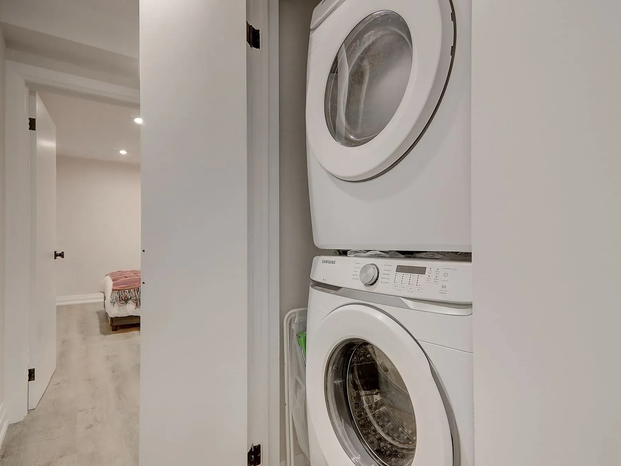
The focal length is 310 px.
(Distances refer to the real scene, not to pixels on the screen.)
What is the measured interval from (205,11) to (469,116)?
1.05 meters

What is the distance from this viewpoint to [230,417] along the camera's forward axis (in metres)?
1.15

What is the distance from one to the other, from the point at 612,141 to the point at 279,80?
119cm

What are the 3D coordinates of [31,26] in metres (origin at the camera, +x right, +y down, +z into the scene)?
(-1.51, -1.11, 1.63)

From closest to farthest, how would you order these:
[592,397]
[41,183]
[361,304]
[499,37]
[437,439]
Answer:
[592,397] < [499,37] < [437,439] < [361,304] < [41,183]

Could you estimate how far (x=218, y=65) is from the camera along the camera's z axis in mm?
1167

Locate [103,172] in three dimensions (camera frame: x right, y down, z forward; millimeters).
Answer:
(-3478, -1018, 5115)

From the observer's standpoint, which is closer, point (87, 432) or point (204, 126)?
point (204, 126)

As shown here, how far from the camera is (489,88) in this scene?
52 centimetres

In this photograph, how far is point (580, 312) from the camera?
1.33 ft

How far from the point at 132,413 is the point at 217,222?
1491mm

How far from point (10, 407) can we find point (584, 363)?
2.61m

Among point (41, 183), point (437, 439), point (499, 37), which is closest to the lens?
point (499, 37)

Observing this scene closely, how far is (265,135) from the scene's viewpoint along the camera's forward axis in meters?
1.26

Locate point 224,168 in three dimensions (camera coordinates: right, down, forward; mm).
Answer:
(-327, -242, 1170)

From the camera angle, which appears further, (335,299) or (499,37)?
(335,299)

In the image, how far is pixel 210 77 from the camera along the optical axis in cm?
117

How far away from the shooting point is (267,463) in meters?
1.24

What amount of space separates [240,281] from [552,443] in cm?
95

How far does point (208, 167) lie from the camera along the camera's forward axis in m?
1.16

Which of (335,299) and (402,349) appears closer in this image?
(402,349)

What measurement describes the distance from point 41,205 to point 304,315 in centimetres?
206

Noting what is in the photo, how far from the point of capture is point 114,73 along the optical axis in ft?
6.67
